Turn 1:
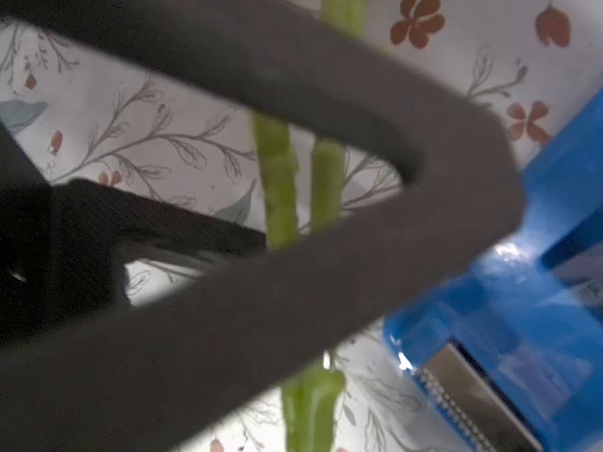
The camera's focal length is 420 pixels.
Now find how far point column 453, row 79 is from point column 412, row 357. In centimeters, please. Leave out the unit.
8.5
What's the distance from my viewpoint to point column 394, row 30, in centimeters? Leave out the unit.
13.9
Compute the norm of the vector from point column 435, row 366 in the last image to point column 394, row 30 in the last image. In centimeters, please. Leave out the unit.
10.2
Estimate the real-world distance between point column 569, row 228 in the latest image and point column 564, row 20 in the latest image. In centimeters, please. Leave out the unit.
7.0
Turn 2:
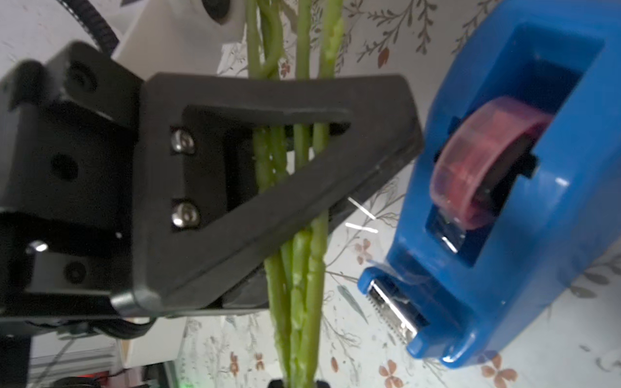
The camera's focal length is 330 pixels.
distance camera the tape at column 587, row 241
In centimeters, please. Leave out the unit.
9.9
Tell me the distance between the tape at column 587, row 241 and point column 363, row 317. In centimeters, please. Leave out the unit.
11.4
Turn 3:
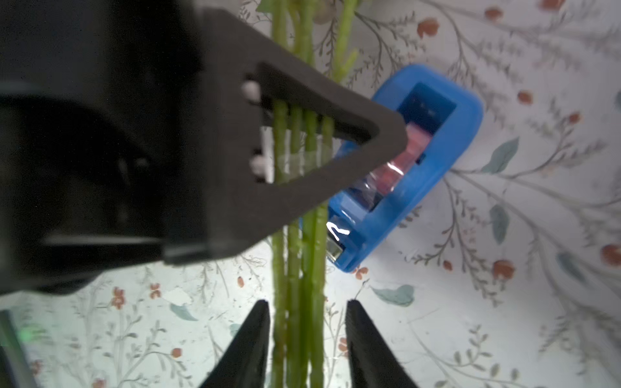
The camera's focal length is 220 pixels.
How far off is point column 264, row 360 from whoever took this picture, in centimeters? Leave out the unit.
8.5
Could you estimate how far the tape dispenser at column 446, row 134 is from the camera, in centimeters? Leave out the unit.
10.7
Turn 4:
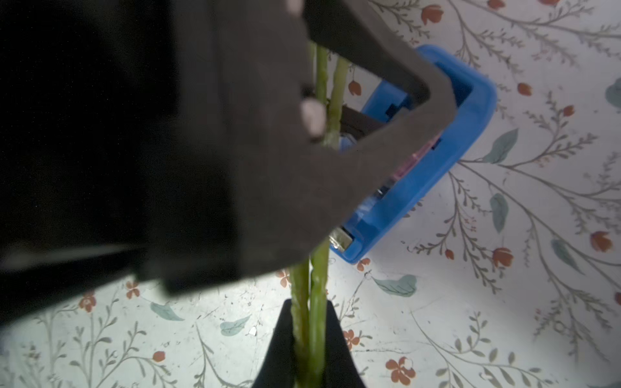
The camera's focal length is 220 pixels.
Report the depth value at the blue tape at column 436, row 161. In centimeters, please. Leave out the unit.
10.6
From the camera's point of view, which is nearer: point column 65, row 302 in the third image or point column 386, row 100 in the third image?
point column 386, row 100 in the third image
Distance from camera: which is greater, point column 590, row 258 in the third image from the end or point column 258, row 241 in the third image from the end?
point column 590, row 258 in the third image from the end
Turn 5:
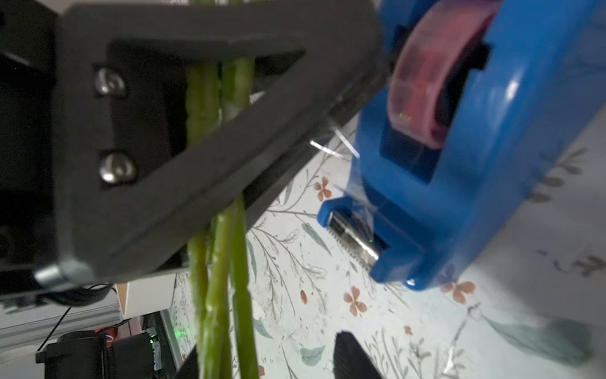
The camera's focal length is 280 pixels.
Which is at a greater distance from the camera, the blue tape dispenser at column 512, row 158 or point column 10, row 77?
blue tape dispenser at column 512, row 158
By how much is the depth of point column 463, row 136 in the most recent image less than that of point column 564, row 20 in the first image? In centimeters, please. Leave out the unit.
4.1
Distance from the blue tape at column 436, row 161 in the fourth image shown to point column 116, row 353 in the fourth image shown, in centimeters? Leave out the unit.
27.0
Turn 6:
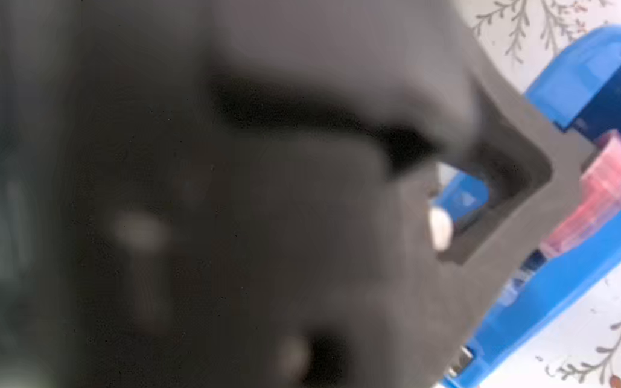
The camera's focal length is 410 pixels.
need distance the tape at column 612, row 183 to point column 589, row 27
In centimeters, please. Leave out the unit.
9.8
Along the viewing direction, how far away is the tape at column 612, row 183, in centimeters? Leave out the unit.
10.0
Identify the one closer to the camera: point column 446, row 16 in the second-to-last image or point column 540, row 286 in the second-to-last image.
point column 446, row 16 in the second-to-last image
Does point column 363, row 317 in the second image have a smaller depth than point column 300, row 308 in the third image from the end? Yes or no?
no
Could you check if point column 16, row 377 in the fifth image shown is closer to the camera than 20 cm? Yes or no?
no
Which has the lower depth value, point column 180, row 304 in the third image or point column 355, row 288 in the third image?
point column 355, row 288 in the third image
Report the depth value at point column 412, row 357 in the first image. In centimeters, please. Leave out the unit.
8.6
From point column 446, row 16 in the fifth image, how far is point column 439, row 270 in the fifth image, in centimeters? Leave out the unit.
7.5
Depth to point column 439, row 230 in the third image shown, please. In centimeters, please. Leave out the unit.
14.7
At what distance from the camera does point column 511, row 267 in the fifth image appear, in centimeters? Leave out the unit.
11.1
